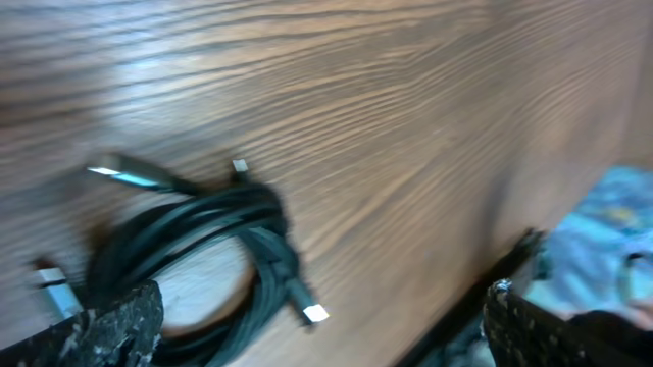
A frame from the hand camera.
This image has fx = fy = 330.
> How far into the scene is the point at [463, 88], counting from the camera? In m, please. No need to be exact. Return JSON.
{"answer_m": 0.29}
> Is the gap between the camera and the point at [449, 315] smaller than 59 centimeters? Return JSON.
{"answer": true}
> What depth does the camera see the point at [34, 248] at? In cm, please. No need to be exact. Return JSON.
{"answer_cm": 13}
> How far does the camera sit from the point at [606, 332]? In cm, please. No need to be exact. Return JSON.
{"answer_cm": 30}
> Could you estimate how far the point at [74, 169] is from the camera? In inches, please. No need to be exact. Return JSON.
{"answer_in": 5}
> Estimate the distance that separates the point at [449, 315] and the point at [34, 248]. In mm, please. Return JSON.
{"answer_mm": 390}
